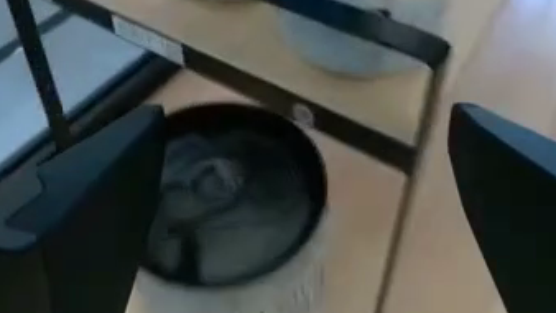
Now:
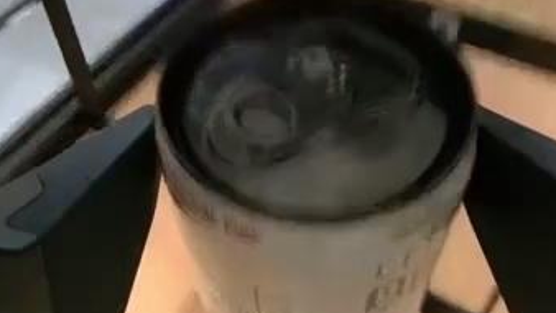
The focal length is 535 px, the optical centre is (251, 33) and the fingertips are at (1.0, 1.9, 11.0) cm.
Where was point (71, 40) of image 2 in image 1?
[50, 90]
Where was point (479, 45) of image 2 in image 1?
[327, 131]
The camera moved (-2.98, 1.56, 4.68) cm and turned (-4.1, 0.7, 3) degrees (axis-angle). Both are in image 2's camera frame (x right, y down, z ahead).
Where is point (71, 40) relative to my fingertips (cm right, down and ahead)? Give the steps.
Same point in image 1: (50, 90)
Lens distortion: small
With the camera's turn undone = (50, 90) rotated by (4.1, -0.7, -3) degrees = (46, 62)
Disparity in x = 46 - 71 = -25 px
Pixels from centre = 46 - 251 = -205 px
Depth = (focal length × move right - pixels from centre × move ahead) / disparity = (535 × (-2.98) - (-205) × 4.68) / (-25) = (-1594.3 - (-959.4)) / (-25) = -634.9 / (-25) = 25.4 cm
Right of the camera = (x - centre x) × depth / focal length = (71 - 251) × 25.4 / 535 = -8.5 cm
Down from the camera = (y - centre y) × depth / focal length = (40 - 33) × 25.4 / 535 = 0.3 cm
From the fingertips = (right, down, depth) - fingertips = (-8.5, 0.3, 25.4) - (1.0, 1.9, 11.0) = (-9.5, -1.6, 14.4) cm
Between the fingers? no
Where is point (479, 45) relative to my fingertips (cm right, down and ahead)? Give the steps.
Same point in image 1: (327, 131)
Lens distortion: small
With the camera's turn undone = (327, 131) rotated by (4.1, -0.7, -3) degrees = (324, 88)
Disparity in x = 324 - 479 = -155 px
Pixels from centre = 324 - 251 = 73 px
Depth = (focal length × move right - pixels from centre × move ahead) / disparity = (535 × (-2.98) - 73 × 4.68) / (-155) = (-1594.3 - 341.64) / (-155) = -1935.94 / (-155) = 12.5 cm
Right of the camera = (x - centre x) × depth / focal length = (479 - 251) × 12.5 / 535 = 5.3 cm
Down from the camera = (y - centre y) × depth / focal length = (45 - 33) × 12.5 / 535 = 0.3 cm
From the fingertips = (right, down, depth) - fingertips = (5.3, 0.3, 12.5) - (1.0, 1.9, 11.0) = (4.3, -1.6, 1.5) cm
Between the fingers? no
